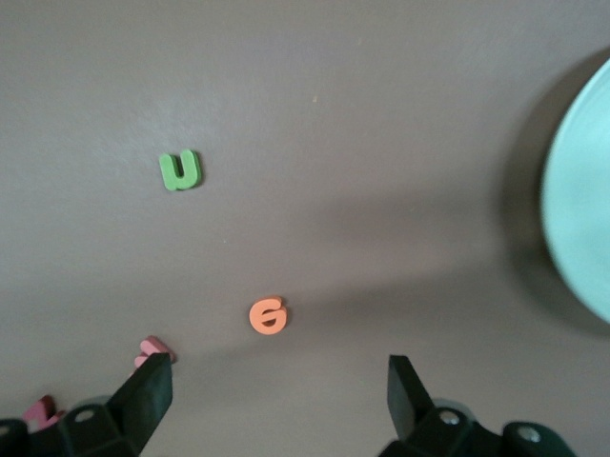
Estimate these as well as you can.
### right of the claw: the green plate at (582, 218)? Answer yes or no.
yes

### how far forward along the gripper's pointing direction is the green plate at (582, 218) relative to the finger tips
7.3 centimetres

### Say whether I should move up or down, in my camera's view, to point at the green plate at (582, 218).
up

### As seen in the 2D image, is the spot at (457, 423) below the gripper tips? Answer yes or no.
yes

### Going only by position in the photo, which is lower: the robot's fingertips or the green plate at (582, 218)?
the robot's fingertips

